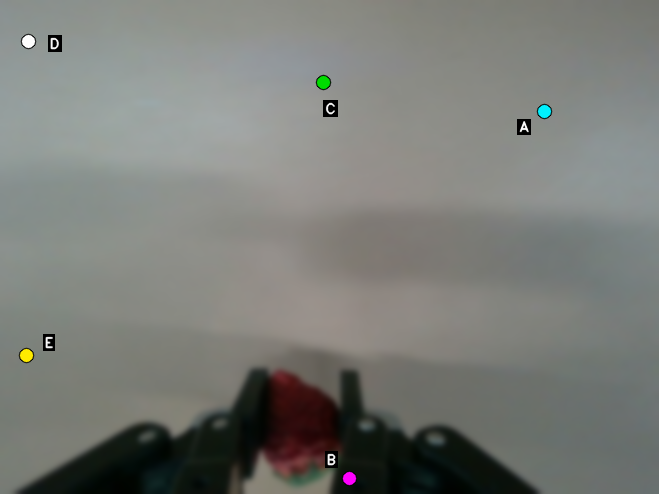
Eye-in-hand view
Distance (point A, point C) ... 3.6 inches.
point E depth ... 8.0 inches.
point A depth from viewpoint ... 6.3 inches.
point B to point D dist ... 8.5 inches.
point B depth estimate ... 3.5 inches.
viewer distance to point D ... 6.9 inches.
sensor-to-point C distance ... 6.5 inches.
